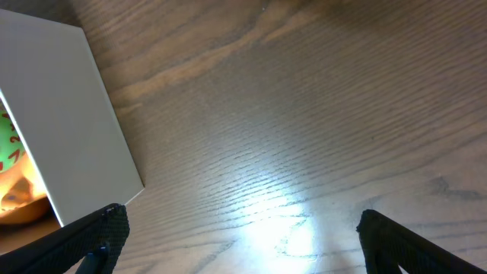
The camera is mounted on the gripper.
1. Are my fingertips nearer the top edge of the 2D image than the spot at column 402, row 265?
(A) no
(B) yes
(B) yes
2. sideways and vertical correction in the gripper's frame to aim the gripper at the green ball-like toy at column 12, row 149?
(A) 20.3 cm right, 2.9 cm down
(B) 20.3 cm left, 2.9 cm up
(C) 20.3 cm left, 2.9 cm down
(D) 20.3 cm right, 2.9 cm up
(C) 20.3 cm left, 2.9 cm down
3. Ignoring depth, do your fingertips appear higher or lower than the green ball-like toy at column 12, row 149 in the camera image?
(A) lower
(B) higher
(A) lower
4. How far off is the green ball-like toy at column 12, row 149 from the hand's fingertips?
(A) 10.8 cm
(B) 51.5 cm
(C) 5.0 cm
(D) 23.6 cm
(D) 23.6 cm
